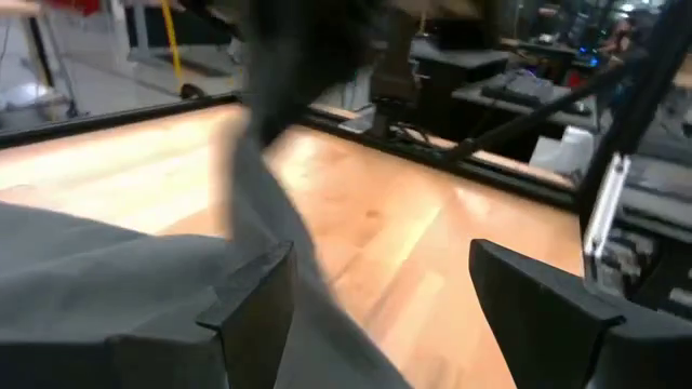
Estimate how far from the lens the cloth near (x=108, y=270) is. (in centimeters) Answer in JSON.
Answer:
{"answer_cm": 30.2}
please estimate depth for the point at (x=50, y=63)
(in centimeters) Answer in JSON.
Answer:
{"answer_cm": 263.8}
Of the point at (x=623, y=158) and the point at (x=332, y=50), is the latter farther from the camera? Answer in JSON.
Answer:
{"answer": false}
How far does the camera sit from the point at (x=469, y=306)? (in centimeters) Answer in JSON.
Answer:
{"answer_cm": 34.1}
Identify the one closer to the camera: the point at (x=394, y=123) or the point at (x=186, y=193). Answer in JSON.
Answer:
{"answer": "point at (x=186, y=193)"}
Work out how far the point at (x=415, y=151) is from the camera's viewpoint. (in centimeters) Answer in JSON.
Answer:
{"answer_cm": 64.4}
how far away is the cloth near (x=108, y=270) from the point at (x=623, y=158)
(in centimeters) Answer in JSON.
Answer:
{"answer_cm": 63.8}
